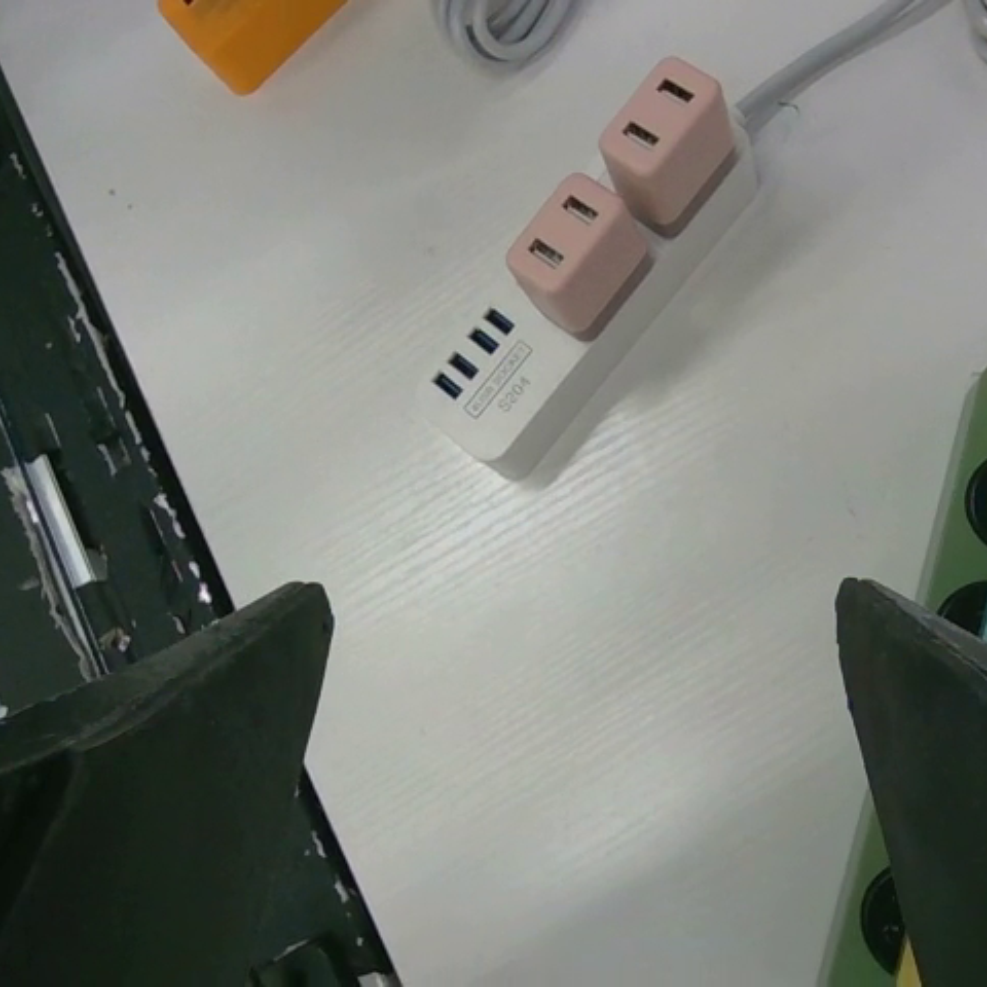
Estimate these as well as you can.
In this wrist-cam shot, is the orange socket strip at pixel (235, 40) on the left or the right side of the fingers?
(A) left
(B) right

A

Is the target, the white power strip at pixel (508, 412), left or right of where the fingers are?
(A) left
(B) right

A

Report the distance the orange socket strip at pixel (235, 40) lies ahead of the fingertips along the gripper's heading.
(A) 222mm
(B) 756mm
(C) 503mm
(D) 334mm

D

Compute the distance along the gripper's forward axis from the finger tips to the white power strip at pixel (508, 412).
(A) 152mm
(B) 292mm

A

